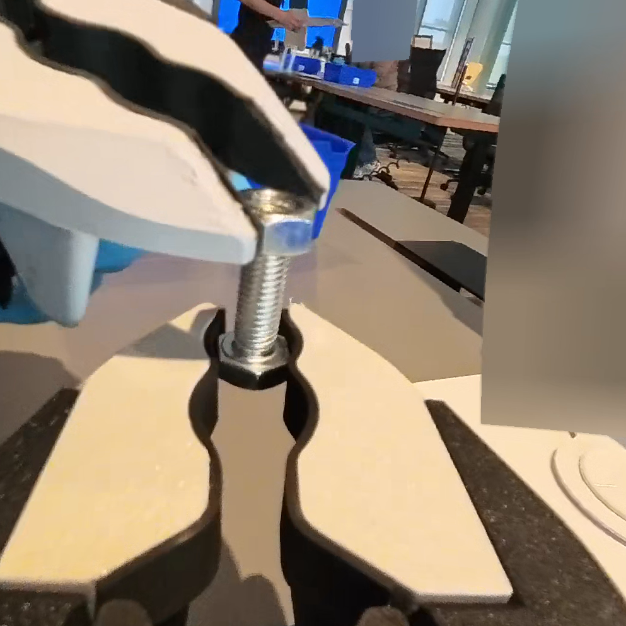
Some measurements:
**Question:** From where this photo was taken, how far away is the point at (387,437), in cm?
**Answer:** Approximately 8.8 centimetres.

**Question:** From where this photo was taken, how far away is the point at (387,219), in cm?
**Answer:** Approximately 69.6 centimetres.

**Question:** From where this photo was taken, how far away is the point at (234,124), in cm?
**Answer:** Approximately 10.4 centimetres.

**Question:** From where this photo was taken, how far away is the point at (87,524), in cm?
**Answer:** Approximately 6.5 centimetres.

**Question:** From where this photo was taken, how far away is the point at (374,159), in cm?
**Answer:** Approximately 365.7 centimetres.

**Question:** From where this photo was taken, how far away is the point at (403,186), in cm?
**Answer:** Approximately 458.5 centimetres.

